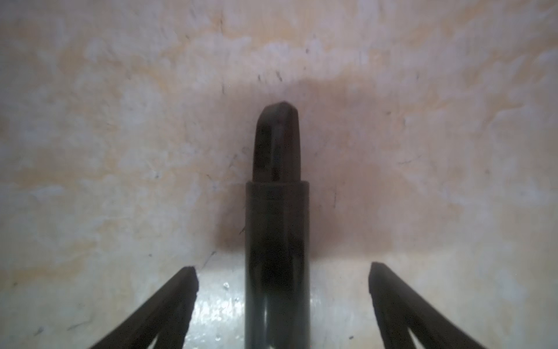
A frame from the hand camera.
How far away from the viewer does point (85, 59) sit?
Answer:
Approx. 4 inches.
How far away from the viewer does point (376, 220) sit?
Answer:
Approx. 5 inches.
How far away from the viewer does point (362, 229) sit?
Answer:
Approx. 5 inches.
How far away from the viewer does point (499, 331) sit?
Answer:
Approx. 5 inches.
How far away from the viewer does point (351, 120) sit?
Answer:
Approx. 5 inches.
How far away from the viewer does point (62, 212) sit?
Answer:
Approx. 4 inches.
